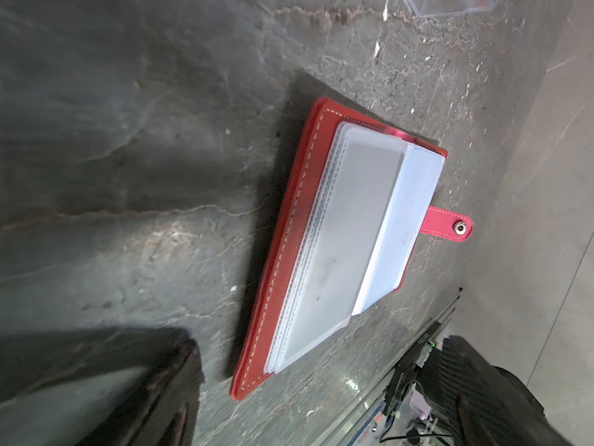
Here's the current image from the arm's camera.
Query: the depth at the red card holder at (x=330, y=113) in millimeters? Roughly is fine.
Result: about 98 millimetres
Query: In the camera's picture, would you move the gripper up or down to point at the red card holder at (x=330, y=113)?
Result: up
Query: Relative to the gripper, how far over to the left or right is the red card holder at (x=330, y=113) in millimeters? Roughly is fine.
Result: right: 3 millimetres
